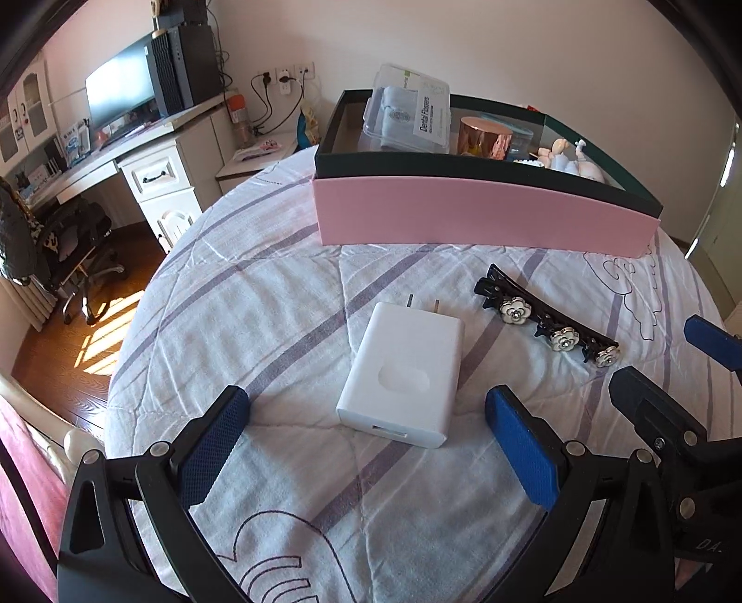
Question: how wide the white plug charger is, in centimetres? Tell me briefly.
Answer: 3.8 centimetres, roughly.

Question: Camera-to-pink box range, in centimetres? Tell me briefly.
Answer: I'd say 15.5 centimetres.

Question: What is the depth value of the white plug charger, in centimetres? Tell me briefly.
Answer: About 9.6 centimetres.

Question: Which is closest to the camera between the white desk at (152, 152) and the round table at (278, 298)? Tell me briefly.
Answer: Looks like the round table.

